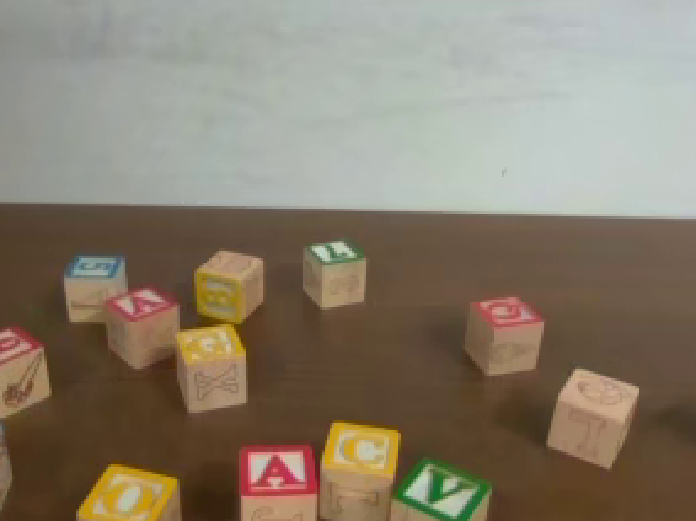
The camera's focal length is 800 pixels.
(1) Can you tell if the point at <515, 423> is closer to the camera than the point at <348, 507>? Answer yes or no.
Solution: no
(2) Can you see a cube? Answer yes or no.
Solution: yes
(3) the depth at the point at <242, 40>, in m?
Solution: 0.569 m
